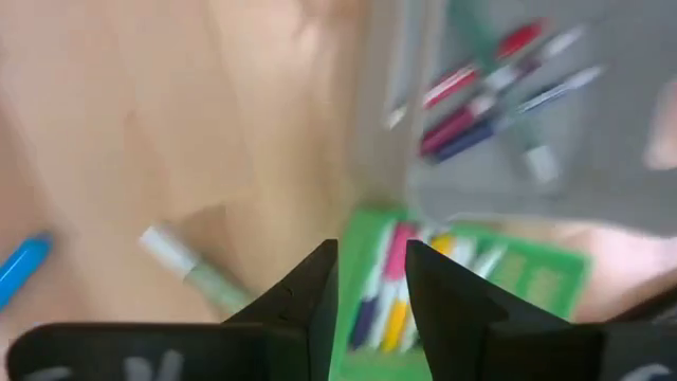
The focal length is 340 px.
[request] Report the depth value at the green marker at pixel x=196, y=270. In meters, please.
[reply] approximately 0.186 meters
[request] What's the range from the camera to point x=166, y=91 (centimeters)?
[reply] approximately 16.3 centimeters
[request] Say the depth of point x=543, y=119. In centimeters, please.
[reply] approximately 23.7 centimeters
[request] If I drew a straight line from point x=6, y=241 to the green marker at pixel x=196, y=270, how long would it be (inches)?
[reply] approximately 3.3 inches
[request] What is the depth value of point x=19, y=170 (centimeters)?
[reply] approximately 15.1 centimeters
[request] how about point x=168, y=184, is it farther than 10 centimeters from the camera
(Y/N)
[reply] Y
